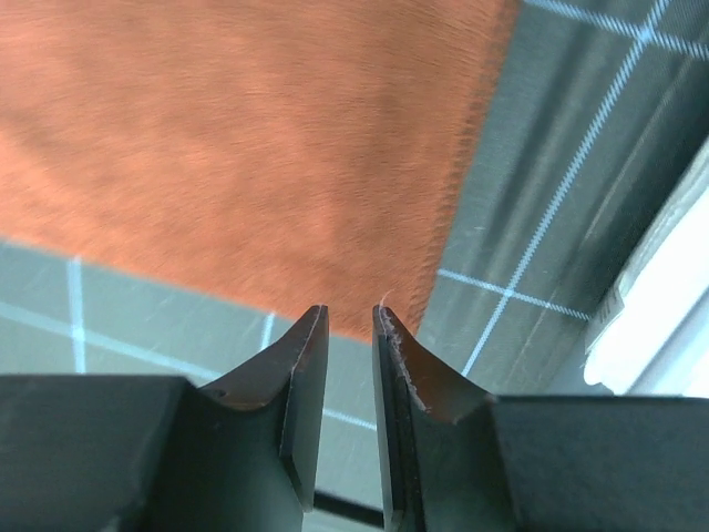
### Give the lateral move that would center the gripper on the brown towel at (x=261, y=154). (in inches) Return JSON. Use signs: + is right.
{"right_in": -1.4}

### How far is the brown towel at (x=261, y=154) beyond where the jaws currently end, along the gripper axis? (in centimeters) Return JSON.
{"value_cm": 6.1}

